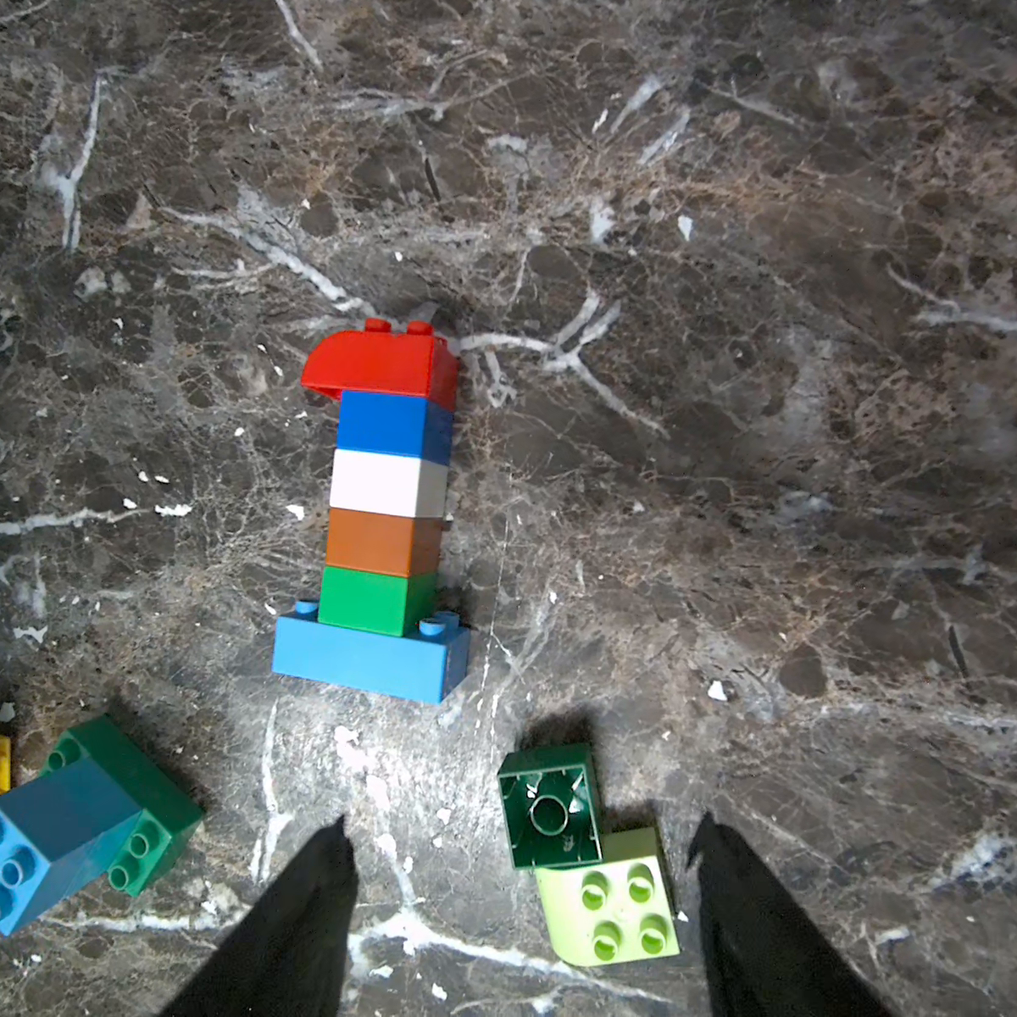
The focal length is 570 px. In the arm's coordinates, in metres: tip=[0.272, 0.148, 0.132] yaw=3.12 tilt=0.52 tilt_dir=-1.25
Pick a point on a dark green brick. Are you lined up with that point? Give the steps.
Dark green brick: at (548, 814)
Going straight down, the gripper lands at: (583, 675)
Gap right in the image ≈ -0.010 m
Gap up in the image ≈ -0.042 m
Image right, in the arm's axes = (cos(yaw), sin(yaw)) = (cos(3.12), sin(3.12)) = (-1.000, 0.022)
Image up, in the arm's axes = (-sin(yaw), cos(yaw)) = (-0.022, -1.000)
Move = gap right × image right + gap up × image up = -0.010 × (-1.000, 0.022) + (-0.042) × (-0.022, -1.000) = (0.011, 0.042) m
New position = tip + move = (0.272, 0.148) + (0.011, 0.042) = (0.283, 0.190) m
Length of the move = √(0.011² + 0.042²) = 0.043 m
Lined up (within 0.02 m)? 0.043 ≥ 0.02, so no
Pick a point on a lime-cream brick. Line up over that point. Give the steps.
Lime-cream brick: at (611, 899)
Going straight down, the gripper lands at: (583, 675)
Gap right in the image ≈ 0.012 m
Gap up in the image ≈ -0.068 m
Image right, in the arm's axes = (cos(yaw), sin(yaw)) = (cos(3.12), sin(3.12)) = (-1.000, 0.022)
Image up, in the arm's axes = (-sin(yaw), cos(yaw)) = (-0.022, -1.000)
Move = gap right × image right + gap up × image up = 0.012 × (-1.000, 0.022) + (-0.068) × (-0.022, -1.000) = (-0.011, 0.068) m
New position = tip + move = (0.272, 0.148) + (-0.011, 0.068) = (0.261, 0.216) m
Length of the move = √((-0.011)² + 0.068²) = 0.069 m
Lined up already (within 0.02 m)? 0.069 ≥ 0.02, so no
